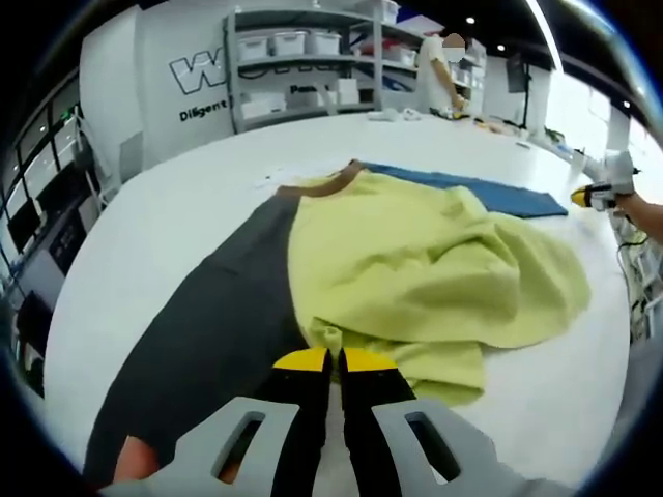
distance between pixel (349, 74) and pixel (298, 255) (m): 3.01
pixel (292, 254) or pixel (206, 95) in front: pixel (292, 254)
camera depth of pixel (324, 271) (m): 0.17
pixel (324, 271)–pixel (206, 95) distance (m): 2.51
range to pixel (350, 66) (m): 2.11
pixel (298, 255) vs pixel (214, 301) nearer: pixel (214, 301)
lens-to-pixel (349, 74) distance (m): 2.18
